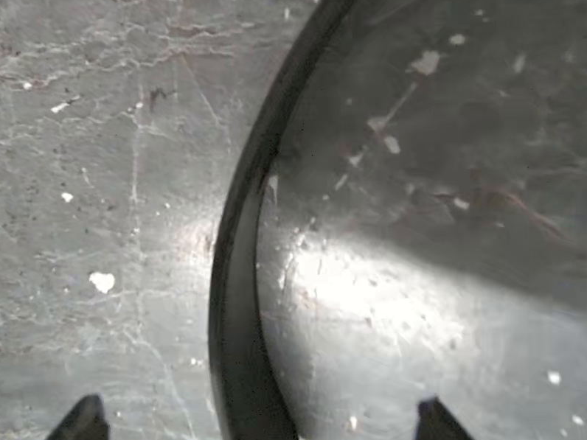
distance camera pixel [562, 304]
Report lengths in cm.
about 12.8 cm
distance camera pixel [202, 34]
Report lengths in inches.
about 4.8 in
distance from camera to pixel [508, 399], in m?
about 0.140 m
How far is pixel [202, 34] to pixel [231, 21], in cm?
about 0.8 cm
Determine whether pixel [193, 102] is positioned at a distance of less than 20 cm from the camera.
yes
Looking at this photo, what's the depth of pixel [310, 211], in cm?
about 13.3 cm
